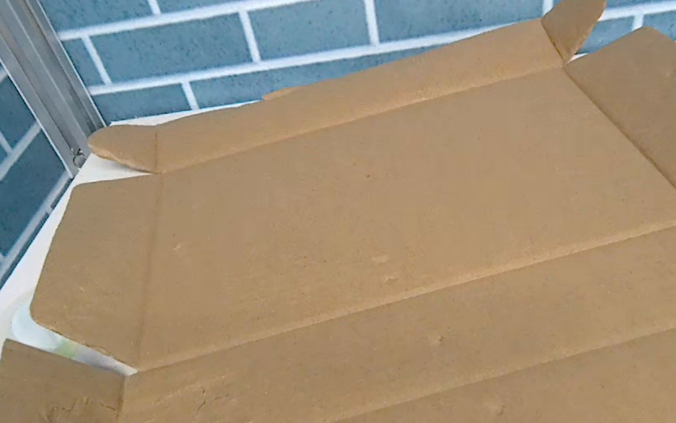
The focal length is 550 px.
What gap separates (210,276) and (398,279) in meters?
0.100

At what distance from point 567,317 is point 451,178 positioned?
112mm

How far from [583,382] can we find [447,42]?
29.9cm

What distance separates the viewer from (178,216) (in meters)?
0.342

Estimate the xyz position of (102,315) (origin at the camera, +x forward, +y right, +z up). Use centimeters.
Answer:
(27.8, -11.5, -5.0)

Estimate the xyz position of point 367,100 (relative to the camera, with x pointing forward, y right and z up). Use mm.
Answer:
(397, 21, 66)

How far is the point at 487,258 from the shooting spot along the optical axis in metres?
0.260

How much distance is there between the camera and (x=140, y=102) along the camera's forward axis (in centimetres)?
49.8

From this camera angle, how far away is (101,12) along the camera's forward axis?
0.458 meters

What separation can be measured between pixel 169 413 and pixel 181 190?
16.0cm

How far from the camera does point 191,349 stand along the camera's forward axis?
0.848ft

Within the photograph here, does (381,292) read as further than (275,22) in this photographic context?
No

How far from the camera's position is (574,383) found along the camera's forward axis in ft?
0.651

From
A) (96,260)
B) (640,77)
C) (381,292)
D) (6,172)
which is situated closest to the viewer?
(381,292)

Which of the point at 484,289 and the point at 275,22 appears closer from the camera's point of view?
the point at 484,289

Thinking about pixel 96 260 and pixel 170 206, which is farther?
pixel 170 206

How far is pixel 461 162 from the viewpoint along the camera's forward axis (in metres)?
0.323

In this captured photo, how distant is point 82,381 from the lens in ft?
0.771

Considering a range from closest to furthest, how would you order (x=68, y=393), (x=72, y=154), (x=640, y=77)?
1. (x=68, y=393)
2. (x=640, y=77)
3. (x=72, y=154)

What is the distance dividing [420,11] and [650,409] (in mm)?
319

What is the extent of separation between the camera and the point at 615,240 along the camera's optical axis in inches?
9.96

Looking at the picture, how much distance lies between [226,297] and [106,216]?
9.9cm

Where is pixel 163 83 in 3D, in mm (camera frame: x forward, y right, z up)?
(485, -138, 89)
